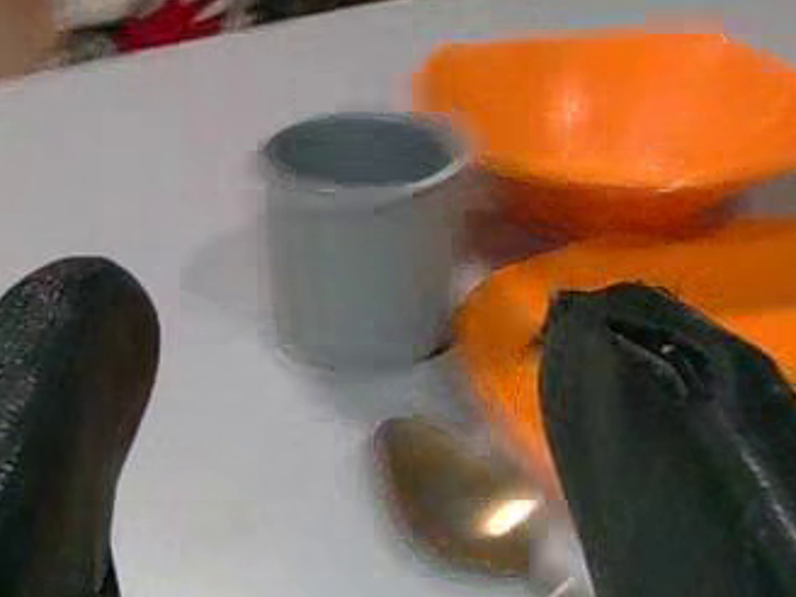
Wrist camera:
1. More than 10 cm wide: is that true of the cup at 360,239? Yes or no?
no
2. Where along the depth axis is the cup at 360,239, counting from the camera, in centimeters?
35.8 cm
